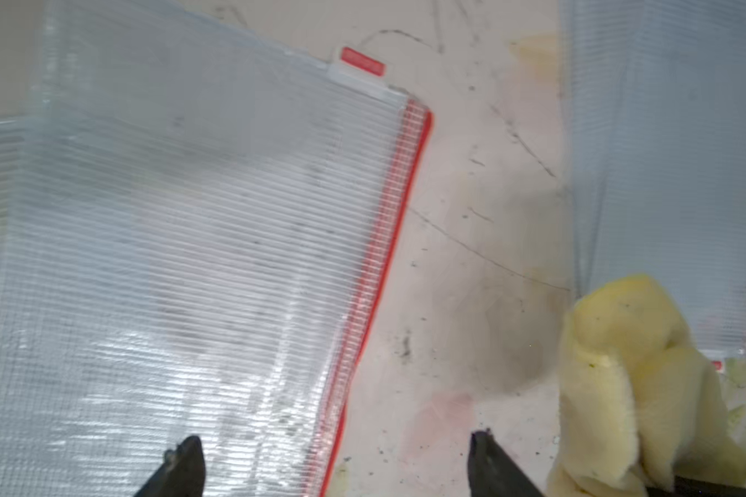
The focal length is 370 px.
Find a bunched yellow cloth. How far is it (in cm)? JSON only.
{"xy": [629, 383], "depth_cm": 14.7}
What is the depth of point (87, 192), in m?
0.17
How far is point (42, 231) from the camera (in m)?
0.16
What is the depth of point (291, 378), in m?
0.20
